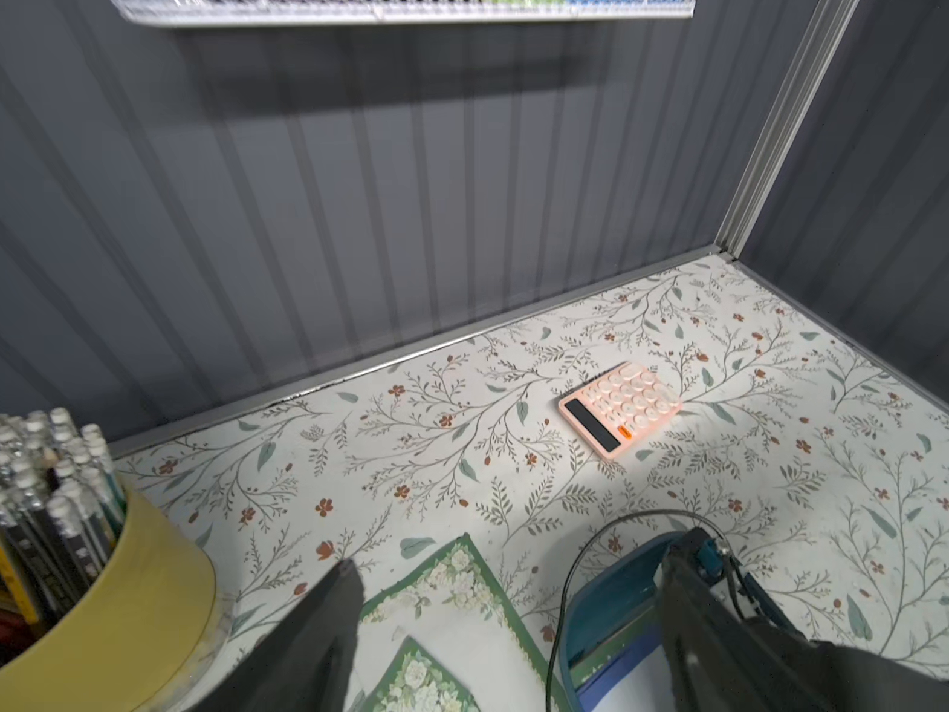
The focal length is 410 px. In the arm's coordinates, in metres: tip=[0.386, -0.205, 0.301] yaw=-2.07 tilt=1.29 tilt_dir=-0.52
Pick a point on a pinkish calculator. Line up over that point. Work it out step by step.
Pinkish calculator: pixel (622, 408)
Spot straight below the gripper: below the picture
Error right in the picture: about 0.150 m
Error up in the picture: about 0.268 m
Picture right, in the arm's axes = (cos(yaw), sin(yaw)) = (cos(-2.07), sin(-2.07)) = (-0.479, -0.878)
Picture up, in the arm's axes = (-sin(yaw), cos(yaw)) = (0.878, -0.479)
Move = error right * picture right + error up * picture up = 0.150 * (-0.479, -0.878) + 0.268 * (0.878, -0.479) = (0.163, -0.260) m
Target = tip + move = (0.386, -0.205) + (0.163, -0.260) = (0.549, -0.465) m
Distance to move = sqrt(0.163^2 + (-0.260)^2) = 0.307 m
Lined up already (within 0.02 m)? 0.307 >= 0.02, so no
